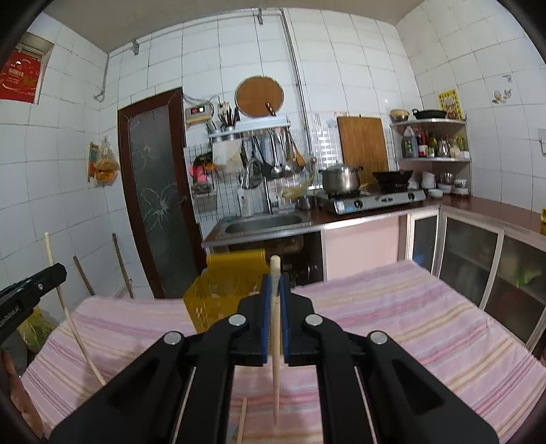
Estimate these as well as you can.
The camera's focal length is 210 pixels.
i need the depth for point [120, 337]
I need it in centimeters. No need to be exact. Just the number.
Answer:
33
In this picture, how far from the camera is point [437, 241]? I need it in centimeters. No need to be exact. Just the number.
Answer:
116
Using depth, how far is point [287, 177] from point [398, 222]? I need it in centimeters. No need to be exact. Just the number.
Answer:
83
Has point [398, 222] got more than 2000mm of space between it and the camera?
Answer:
no
